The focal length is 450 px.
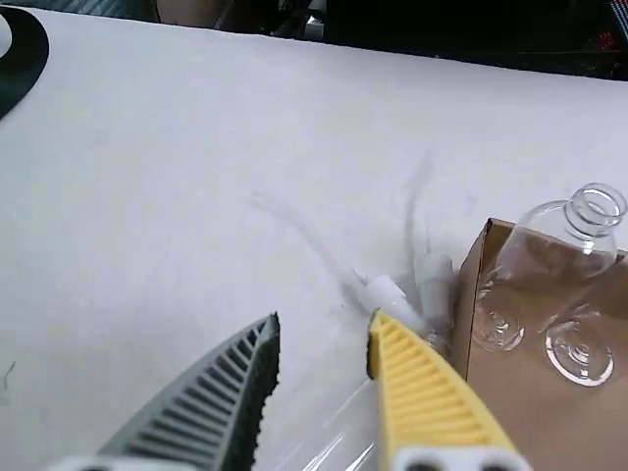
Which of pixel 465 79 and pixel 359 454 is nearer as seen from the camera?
pixel 359 454

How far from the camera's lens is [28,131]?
0.919ft

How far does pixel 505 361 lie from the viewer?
0.238m

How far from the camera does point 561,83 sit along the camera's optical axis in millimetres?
339

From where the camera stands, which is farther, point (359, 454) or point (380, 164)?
point (380, 164)

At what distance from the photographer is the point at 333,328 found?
239mm

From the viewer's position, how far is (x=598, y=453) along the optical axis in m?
0.219

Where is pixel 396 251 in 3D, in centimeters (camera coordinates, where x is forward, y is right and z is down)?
(26.7, 5.5, 1.2)

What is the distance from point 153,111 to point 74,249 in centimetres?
10.5

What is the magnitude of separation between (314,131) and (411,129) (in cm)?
6.9

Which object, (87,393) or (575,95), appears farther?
(575,95)

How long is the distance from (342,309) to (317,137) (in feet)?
0.386

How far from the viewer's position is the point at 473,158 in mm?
304

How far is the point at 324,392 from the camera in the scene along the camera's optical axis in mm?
223

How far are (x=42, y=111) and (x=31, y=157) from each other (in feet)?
0.123

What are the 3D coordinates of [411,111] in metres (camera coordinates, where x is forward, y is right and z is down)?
(0.316, 0.075, -0.085)

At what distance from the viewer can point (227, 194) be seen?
273mm

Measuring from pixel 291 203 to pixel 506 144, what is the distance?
0.522 feet

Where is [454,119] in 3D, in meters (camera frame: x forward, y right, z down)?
(0.318, 0.106, -0.080)

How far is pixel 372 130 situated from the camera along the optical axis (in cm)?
30.4

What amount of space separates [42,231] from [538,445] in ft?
0.928
